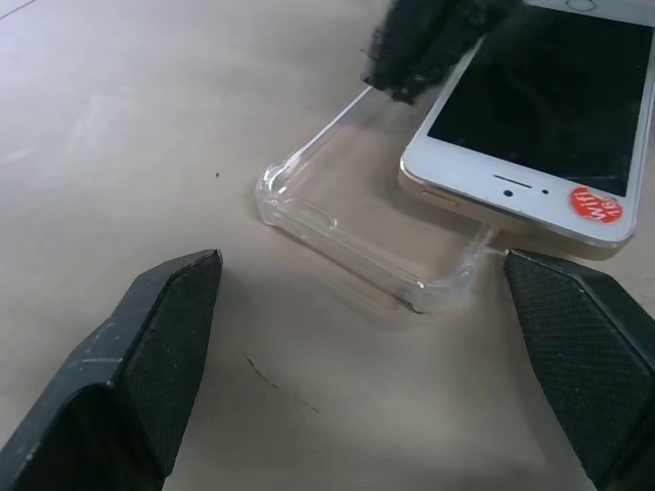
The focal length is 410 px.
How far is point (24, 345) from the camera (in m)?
0.09
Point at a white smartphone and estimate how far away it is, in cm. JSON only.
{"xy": [533, 135], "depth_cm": 10.8}
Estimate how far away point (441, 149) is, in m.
0.10
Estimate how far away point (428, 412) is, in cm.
8.4
